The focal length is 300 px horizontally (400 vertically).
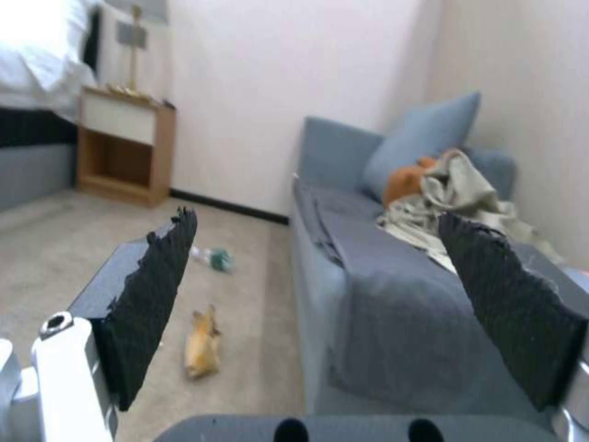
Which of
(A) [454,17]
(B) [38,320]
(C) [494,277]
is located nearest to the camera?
(C) [494,277]

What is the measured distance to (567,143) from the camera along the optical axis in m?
0.996

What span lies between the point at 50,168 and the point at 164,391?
1.330 meters

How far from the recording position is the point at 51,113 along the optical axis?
146.5 cm

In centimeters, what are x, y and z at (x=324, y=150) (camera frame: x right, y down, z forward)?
(18.7, -33.8, 189.4)

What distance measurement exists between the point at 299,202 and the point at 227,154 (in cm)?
94.0

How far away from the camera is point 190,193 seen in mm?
2031

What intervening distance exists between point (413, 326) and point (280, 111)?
1.621 metres

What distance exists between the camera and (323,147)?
6.211 feet

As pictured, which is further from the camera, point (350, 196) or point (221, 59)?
point (221, 59)

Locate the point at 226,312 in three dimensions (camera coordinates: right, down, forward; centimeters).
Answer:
(-23.3, 23.0, 101.1)

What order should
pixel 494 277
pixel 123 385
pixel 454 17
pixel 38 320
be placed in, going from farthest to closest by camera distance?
pixel 454 17 → pixel 38 320 → pixel 494 277 → pixel 123 385

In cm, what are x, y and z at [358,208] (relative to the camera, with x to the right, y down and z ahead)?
(25.0, -4.0, 117.1)

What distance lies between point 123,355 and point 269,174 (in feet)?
6.578

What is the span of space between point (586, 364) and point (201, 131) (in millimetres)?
2088

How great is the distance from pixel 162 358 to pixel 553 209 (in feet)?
4.210

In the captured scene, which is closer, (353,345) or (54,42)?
(353,345)

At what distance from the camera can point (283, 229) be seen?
2.016m

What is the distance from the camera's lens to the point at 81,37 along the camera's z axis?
168.5cm

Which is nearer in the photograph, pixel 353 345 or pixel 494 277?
pixel 494 277

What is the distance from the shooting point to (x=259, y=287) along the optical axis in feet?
4.033

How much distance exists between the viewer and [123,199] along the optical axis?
1683 millimetres

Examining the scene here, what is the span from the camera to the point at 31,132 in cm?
136.5
